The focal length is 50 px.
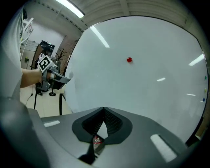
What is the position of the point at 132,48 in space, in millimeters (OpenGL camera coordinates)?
(104, 132, -151)

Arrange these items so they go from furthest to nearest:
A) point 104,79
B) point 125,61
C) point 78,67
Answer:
point 78,67
point 104,79
point 125,61

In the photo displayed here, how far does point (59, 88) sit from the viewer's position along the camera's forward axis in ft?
0.702

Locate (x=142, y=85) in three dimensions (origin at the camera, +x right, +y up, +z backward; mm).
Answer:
(113, -7, -131)

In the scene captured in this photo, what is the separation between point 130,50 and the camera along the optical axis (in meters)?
0.155

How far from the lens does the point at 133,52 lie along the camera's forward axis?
0.150m

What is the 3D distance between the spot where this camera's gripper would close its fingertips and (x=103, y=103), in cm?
8.2

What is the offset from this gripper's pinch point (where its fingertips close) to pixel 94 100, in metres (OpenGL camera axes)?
(-0.042, -0.022, -0.101)

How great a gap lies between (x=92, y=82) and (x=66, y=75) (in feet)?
1.094

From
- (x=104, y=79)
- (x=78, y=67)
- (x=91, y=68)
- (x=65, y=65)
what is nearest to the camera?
(x=104, y=79)

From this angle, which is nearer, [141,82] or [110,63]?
[141,82]

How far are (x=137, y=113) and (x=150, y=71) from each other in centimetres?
13.5

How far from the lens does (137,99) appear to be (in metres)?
0.134

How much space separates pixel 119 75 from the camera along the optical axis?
17.0cm

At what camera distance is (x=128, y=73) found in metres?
0.155

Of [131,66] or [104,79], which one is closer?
[131,66]

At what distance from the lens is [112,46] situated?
0.631 feet

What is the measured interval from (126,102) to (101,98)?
93 millimetres

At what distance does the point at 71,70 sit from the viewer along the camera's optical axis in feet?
1.103

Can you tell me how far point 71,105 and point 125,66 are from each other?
0.394 m

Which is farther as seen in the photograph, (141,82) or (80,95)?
(80,95)

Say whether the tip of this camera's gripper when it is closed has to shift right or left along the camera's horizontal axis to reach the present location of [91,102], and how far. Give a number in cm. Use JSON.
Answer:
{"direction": "left", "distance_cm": 5.6}

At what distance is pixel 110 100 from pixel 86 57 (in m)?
0.275

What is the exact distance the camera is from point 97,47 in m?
0.238

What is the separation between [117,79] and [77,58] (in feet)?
1.110

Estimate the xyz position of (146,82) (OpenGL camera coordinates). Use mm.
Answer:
(126, 3, -125)

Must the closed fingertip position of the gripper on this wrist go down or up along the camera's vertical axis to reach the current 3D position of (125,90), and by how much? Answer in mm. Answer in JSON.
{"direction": "up", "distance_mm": 29}
